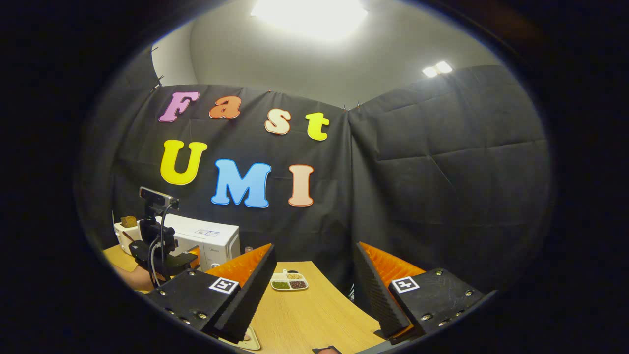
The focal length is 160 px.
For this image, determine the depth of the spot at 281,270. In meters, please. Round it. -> 0.71 m
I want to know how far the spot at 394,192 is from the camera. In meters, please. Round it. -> 0.73 m
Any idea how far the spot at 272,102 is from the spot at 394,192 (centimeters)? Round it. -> 108 cm
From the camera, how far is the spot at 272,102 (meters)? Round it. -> 1.03 m
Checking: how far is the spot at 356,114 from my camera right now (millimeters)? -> 1097 mm
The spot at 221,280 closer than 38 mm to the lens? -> no
